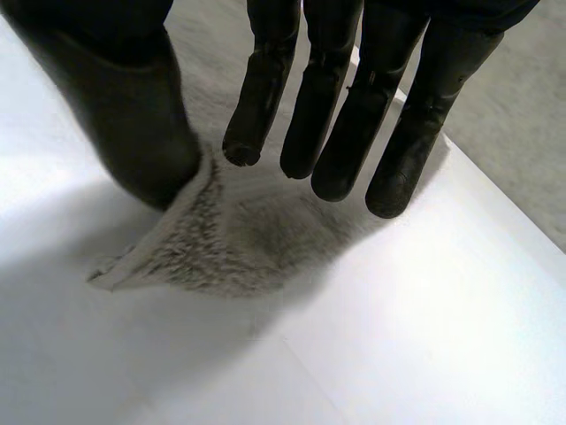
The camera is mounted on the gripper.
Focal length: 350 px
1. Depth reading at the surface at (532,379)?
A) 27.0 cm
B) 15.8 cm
A
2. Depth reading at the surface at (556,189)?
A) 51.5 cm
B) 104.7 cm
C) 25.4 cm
A
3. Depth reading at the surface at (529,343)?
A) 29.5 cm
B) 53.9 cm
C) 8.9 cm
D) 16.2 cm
A
